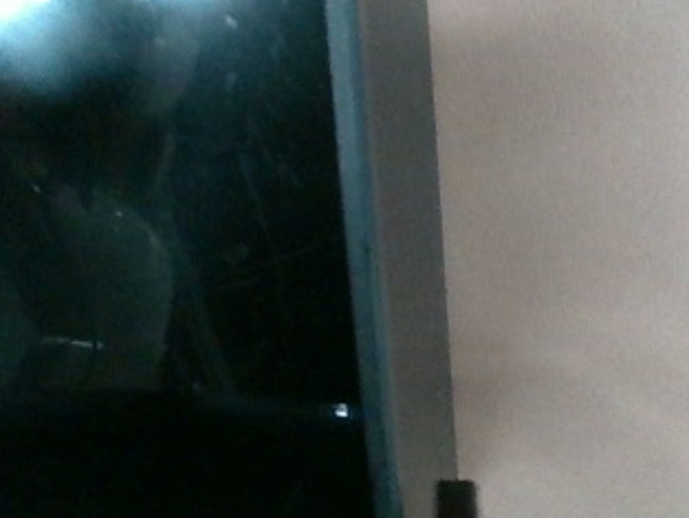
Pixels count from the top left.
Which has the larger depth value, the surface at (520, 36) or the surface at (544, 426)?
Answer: the surface at (544, 426)
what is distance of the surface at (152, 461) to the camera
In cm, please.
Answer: roughly 24.6 cm
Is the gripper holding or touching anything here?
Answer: No, the gripper doesn't appear to be holding anything.
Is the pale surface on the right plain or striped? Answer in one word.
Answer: Plain
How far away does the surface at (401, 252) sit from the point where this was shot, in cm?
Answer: roughly 12.7 cm
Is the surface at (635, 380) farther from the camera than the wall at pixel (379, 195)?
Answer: yes
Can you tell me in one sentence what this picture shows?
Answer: It shows a close view of a dark, glossy panel with a grey frame, beside a plain pale surface, with a small black object at the bottom edge.
